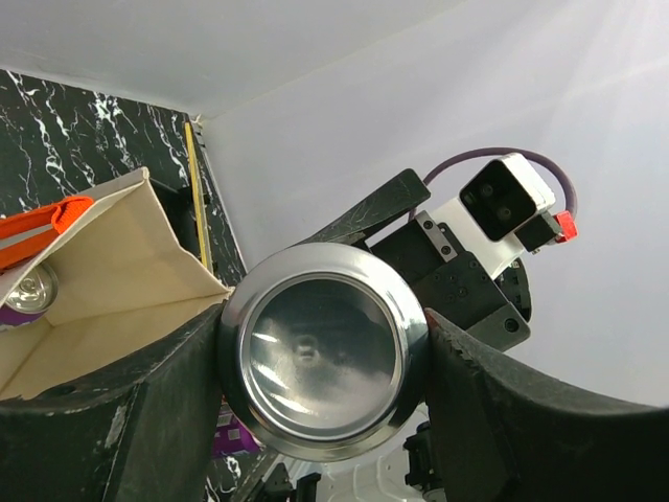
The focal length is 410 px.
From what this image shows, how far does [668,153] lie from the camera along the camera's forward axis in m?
0.727

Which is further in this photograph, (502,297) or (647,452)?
(502,297)

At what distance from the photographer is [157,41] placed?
0.621m

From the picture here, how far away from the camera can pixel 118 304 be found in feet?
1.388

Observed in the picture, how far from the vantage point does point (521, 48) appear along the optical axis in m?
0.785

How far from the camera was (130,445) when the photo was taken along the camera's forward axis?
0.159 feet

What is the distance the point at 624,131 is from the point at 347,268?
33.86 inches

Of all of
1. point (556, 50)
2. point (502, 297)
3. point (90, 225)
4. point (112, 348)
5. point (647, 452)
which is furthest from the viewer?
point (556, 50)

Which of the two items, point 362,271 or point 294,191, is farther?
point 294,191

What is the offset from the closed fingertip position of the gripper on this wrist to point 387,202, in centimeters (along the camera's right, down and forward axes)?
(3.9, -5.0, 10.0)

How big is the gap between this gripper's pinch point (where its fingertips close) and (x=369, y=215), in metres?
0.105

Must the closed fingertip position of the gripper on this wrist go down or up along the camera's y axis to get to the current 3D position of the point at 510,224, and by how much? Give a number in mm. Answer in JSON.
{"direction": "up", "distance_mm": 37}

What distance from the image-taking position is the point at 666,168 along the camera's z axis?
729mm

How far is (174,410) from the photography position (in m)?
0.053

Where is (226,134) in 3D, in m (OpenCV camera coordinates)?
(-0.240, -0.285, 0.976)

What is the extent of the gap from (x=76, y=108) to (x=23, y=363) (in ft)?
1.285

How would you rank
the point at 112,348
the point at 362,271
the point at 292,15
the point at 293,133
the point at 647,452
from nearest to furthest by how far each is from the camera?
the point at 647,452 < the point at 362,271 < the point at 112,348 < the point at 292,15 < the point at 293,133

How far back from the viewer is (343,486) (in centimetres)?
62.9

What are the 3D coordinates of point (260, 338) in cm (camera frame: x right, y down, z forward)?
(-1.9, 2.4, 11.6)

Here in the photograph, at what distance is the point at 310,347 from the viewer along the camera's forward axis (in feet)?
0.395

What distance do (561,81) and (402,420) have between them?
0.884m

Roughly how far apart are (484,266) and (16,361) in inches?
18.68

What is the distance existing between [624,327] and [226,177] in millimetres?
899

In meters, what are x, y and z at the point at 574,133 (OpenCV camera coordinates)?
(0.471, -0.229, 0.770)

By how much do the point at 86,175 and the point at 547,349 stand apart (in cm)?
88.8

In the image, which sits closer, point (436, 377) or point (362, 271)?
point (436, 377)

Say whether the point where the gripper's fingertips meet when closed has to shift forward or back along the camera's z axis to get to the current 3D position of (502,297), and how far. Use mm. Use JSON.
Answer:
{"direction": "forward", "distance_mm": 94}
